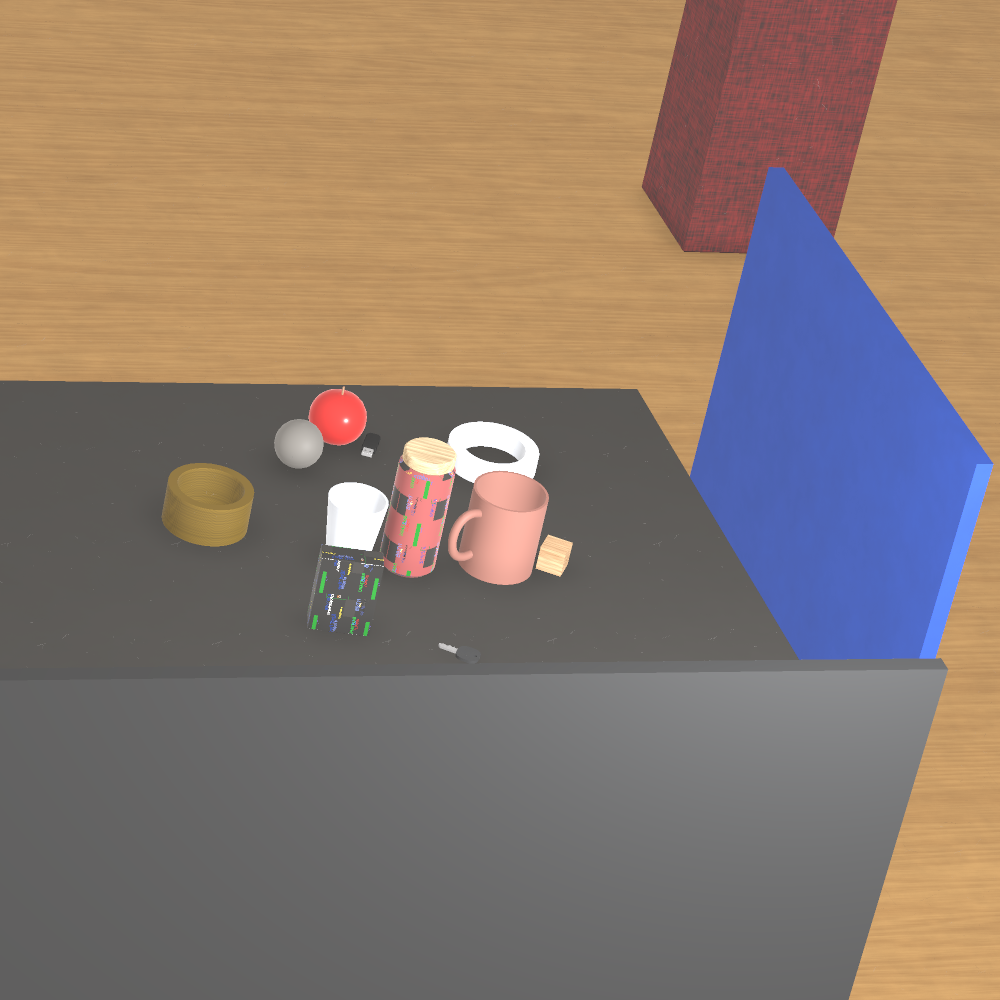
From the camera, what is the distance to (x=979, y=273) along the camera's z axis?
7.52m

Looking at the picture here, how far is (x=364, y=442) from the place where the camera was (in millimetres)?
4873

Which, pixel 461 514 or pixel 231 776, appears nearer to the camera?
pixel 231 776

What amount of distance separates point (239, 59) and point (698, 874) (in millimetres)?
3551

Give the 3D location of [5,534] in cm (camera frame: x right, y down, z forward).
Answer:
(-54.2, 3.8, 457.3)

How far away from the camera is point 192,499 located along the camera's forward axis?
4.62m

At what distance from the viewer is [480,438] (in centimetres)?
492.7

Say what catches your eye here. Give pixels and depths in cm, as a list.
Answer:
- block (554, 555): 471.0 cm
- cup (354, 515): 459.6 cm

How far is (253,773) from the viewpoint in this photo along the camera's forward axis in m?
4.15

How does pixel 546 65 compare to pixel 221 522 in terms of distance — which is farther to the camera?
pixel 546 65

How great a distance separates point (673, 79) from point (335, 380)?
3.393 feet

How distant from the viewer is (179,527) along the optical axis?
182.25 inches

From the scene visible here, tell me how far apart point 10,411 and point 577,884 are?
36.41 inches

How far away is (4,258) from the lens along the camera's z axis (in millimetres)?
6869

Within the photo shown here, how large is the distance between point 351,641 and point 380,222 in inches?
109.54

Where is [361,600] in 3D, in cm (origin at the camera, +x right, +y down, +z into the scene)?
(-15.0, 10.9, 451.4)

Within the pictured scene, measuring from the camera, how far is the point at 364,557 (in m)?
4.50

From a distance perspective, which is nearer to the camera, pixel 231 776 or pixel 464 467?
pixel 231 776
